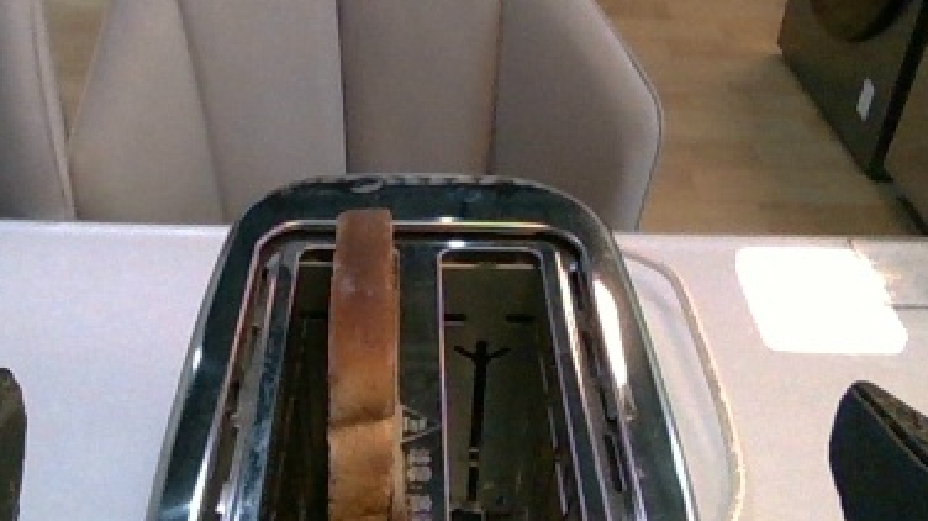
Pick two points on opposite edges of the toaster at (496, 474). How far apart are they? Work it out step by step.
Actual span: about 15.2 cm
Edge pixels: (159, 474), (684, 474)
Span in pixels = 684 - 159 = 525 px
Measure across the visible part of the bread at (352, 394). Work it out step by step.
Actual span: about 1.9 cm
Edge pixels: (328, 394), (397, 395)
Span in pixels = sqrt((397 - 328)^2 + (395 - 394)^2) = 69 px
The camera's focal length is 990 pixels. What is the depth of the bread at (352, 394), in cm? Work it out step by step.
Distance from the camera = focal length * actual span / span in pixels = 990 * 1.9 / 69 = 27.3 cm
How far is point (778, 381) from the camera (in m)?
0.579
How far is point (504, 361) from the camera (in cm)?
40.0
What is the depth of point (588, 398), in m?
0.313
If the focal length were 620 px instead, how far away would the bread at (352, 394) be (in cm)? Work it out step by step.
Distance from the camera = focal length * actual span / span in pixels = 620 * 1.9 / 69 = 17.1 cm
